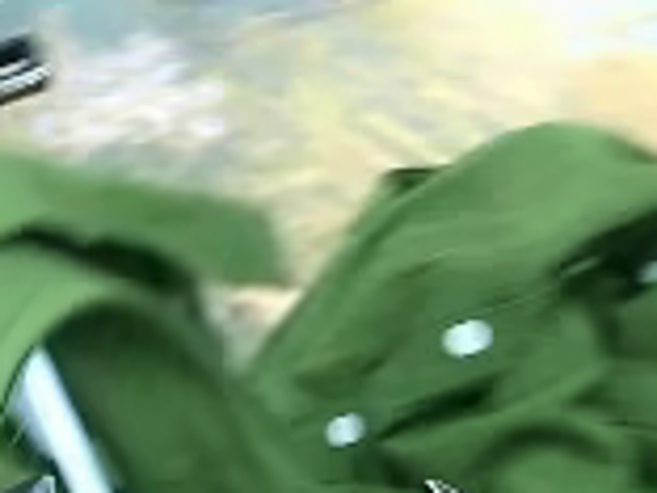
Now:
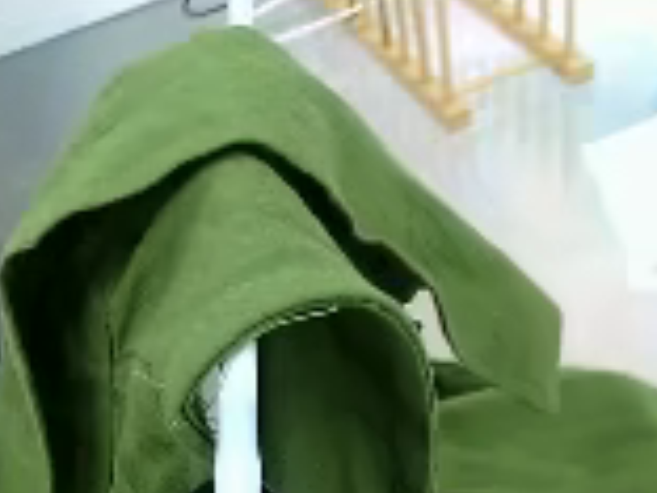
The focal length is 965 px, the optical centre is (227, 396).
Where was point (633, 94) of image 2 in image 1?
out of view
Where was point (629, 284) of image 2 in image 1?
[582, 44]
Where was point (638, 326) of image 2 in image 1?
[595, 81]
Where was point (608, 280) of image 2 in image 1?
[561, 46]
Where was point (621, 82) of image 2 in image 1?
out of view
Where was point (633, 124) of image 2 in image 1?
out of view
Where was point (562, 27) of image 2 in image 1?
out of view
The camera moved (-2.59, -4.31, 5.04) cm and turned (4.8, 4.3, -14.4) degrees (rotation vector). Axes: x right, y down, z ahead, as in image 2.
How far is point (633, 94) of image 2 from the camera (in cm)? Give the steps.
Match in image 1: out of view, so can't triangulate
Depth by eye ≈ 71.2 cm
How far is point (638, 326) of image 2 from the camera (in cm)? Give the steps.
Match in image 1: (595, 81)
Lens distortion: small
With the camera's turn undone = (595, 81) rotated by (-4.8, -4.3, 14.4) degrees = (562, 262)
Shift in x = 562 - 638 = -76 px
Pixels from centre = 562 - 227 = 335 px
Depth = (focal length × move right - pixels from centre × move ahead) / shift = (965 × (-2.59) - 335 × 5.04) / (-76) = (-2499.35 - 1688.4) / (-76) = -4187.75 / (-76) = 55.1 cm
